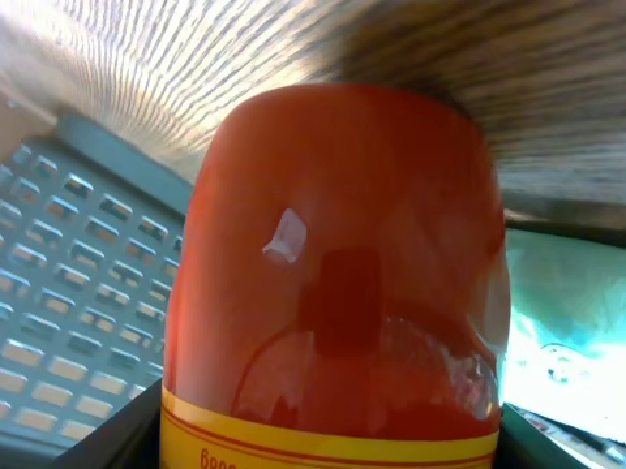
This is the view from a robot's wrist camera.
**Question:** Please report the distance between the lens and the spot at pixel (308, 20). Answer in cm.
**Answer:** 7.7

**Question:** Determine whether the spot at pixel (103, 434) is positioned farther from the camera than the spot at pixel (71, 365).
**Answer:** nope

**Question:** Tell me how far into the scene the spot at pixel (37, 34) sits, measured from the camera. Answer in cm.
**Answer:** 19.0

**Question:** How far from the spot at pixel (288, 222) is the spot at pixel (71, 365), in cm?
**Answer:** 36.5

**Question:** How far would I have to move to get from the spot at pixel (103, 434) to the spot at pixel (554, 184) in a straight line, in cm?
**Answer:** 9.1

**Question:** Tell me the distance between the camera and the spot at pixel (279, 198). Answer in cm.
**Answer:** 6.5

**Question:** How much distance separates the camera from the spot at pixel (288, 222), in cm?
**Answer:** 6.4

